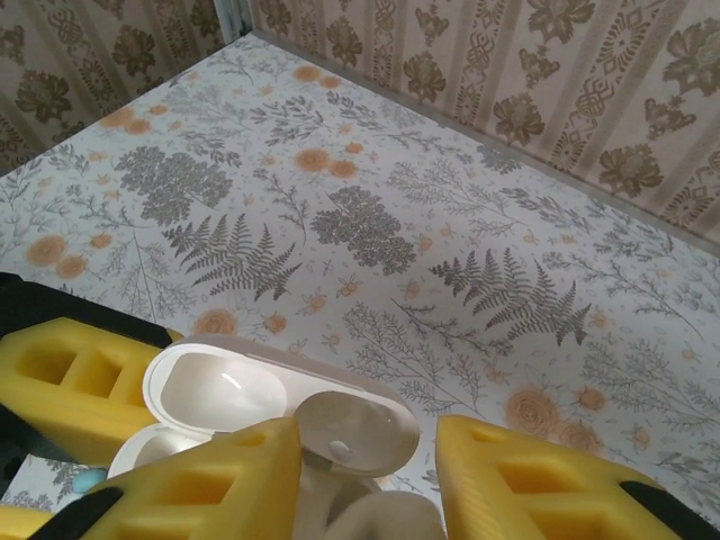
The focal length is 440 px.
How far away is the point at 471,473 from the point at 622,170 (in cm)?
54.0

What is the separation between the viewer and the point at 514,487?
7.1cm

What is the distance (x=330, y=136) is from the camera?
0.561 m

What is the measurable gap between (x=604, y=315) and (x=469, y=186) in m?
0.201

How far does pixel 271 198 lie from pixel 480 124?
299 mm

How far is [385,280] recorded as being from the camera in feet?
1.448

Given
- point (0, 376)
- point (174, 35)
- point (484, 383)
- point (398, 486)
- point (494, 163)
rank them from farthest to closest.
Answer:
point (174, 35)
point (494, 163)
point (484, 383)
point (398, 486)
point (0, 376)

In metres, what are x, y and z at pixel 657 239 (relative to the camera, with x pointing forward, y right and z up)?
(0.471, 0.319, 0.033)

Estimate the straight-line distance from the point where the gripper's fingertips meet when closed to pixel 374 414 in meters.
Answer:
0.005

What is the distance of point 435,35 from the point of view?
54.4cm

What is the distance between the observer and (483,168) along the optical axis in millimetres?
530

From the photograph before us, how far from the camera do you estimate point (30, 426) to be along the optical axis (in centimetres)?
10.8

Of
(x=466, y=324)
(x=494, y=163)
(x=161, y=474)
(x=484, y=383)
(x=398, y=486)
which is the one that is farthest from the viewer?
(x=494, y=163)

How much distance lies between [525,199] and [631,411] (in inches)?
9.60

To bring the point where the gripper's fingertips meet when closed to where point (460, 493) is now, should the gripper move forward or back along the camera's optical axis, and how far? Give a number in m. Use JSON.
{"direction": "back", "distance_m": 0.019}

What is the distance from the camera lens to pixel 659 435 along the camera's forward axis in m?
0.358

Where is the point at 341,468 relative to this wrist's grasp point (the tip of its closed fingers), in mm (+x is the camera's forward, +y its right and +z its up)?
(5, -6, -9)

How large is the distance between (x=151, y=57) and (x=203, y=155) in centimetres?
25.6

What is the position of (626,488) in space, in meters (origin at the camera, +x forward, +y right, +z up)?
(0.061, 0.037, -0.031)

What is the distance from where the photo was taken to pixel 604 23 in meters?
0.419

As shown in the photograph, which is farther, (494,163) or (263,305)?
(494,163)

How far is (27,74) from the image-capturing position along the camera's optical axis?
0.554 m

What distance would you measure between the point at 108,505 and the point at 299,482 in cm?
4.6

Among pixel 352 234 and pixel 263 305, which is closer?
pixel 263 305

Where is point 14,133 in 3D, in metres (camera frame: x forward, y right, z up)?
(0.574, -0.462, 0.180)

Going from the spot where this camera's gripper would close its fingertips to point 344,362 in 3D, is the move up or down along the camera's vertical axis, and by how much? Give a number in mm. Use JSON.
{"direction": "down", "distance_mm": 48}

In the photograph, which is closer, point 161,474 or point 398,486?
point 161,474
